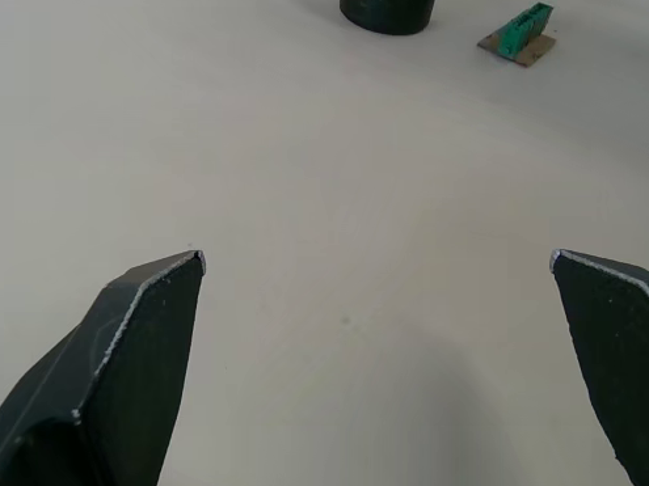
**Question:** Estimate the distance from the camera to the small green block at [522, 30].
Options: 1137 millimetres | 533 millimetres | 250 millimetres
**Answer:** 250 millimetres

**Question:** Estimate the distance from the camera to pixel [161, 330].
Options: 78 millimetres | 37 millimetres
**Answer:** 78 millimetres

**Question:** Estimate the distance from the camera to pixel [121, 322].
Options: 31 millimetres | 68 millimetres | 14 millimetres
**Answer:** 68 millimetres

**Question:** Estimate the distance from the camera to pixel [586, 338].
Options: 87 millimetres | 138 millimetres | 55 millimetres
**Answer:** 87 millimetres

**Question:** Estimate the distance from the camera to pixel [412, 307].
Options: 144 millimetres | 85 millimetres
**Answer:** 144 millimetres

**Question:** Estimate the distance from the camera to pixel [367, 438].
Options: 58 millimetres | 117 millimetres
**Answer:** 117 millimetres

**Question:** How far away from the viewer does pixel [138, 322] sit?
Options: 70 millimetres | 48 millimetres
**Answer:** 70 millimetres

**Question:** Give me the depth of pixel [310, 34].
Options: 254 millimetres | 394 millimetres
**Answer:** 254 millimetres

